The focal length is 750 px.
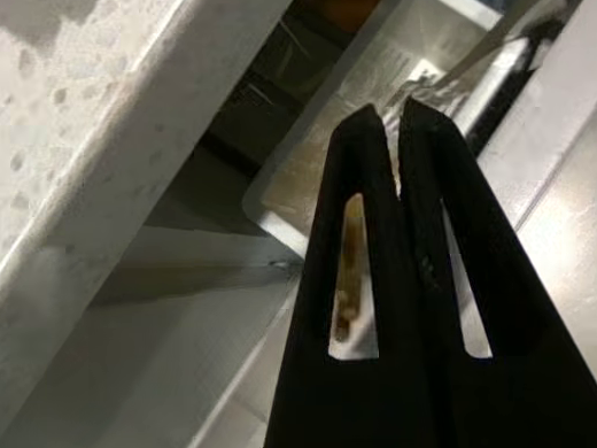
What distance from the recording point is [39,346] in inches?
7.10

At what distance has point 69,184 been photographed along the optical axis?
0.152 m

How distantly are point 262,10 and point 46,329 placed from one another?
89 millimetres

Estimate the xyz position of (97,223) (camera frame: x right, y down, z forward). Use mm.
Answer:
(-44, 0, 169)

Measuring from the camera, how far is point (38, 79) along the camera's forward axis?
154 millimetres

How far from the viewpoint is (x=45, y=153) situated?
0.499 ft

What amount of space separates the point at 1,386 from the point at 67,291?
0.083ft

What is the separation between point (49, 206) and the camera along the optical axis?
0.499 ft

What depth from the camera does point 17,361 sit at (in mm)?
176

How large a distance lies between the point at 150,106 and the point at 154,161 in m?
0.018

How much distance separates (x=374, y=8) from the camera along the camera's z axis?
16.87 inches

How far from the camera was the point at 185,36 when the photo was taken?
153 millimetres

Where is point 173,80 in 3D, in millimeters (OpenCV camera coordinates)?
(-27, -31, 160)

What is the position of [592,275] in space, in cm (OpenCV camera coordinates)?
(36.4, 6.3, 91.1)

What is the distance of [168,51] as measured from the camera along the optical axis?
0.152 metres
